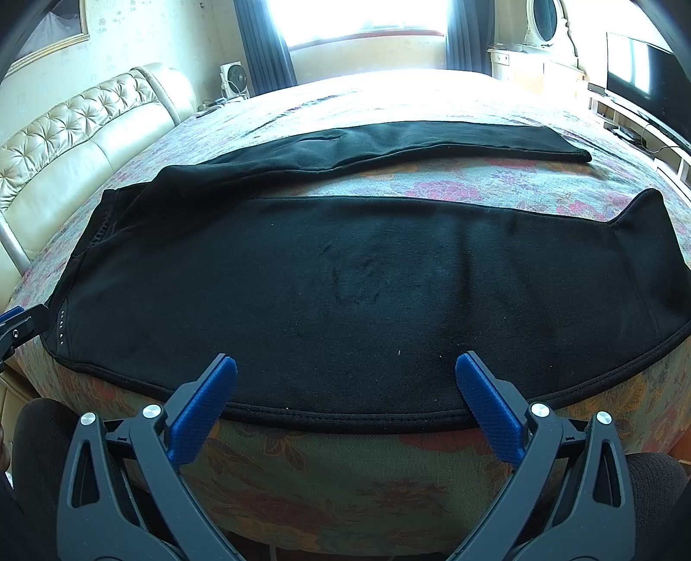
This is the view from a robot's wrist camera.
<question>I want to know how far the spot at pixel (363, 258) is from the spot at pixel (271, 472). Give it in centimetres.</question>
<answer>Estimated: 13.6 cm.</answer>
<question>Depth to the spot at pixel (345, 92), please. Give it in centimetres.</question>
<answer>68.6 cm from the camera.</answer>
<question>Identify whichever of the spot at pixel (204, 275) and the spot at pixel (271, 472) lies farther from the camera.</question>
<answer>The spot at pixel (204, 275), I'd say.</answer>
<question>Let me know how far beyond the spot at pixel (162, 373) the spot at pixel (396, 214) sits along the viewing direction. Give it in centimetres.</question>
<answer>It's 6.7 cm farther away.</answer>
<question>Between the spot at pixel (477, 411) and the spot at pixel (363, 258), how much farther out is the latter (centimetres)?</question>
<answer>by 8.8 cm</answer>
